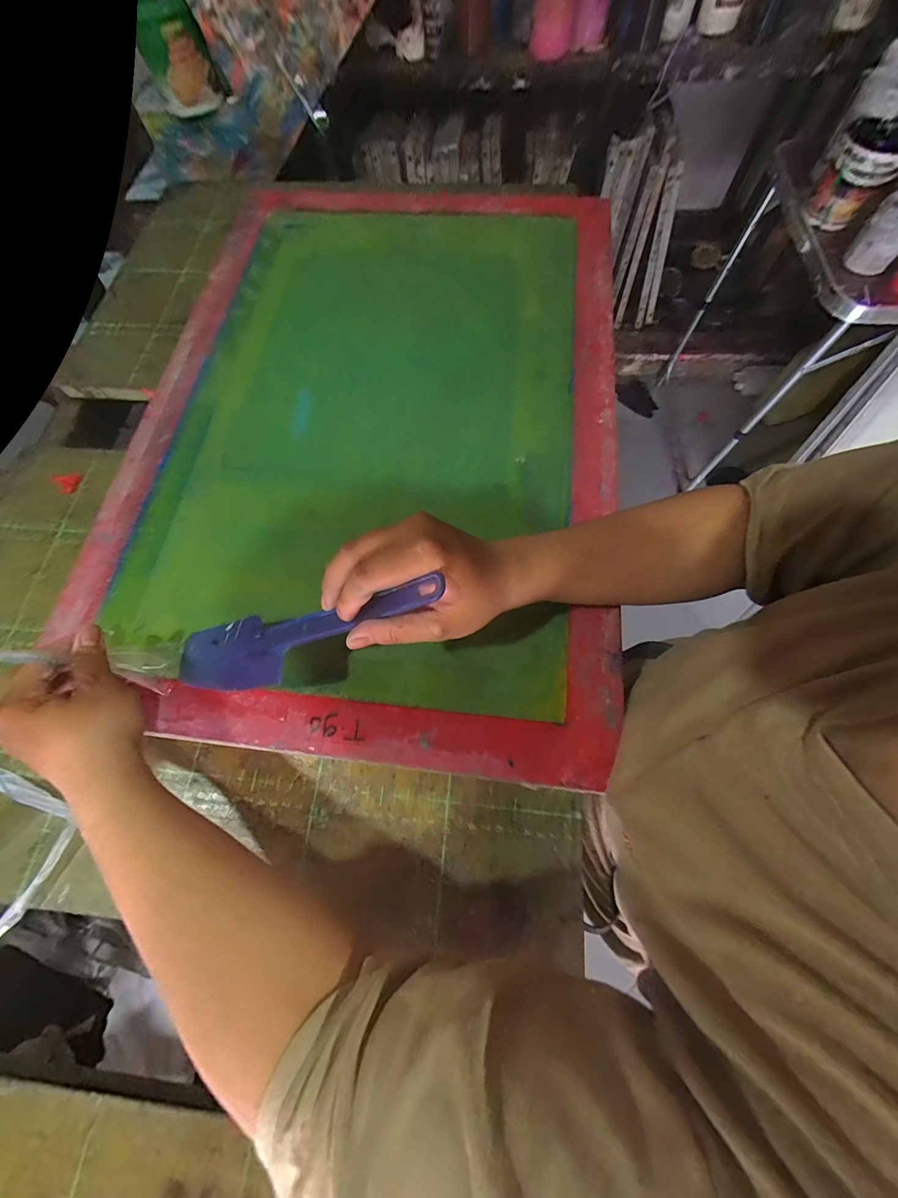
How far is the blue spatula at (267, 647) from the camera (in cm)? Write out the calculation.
Endpoints: (180, 659), (442, 596)
Actual size ≈ 18.2 cm
Apparent size = √((442 − 180)² + (659 − 596)²) = 269 px
Focal length ≈ 410 px
Distance = focal length × actual size / apparent size = 410 × 18.2 / 269 = 27.7 cm
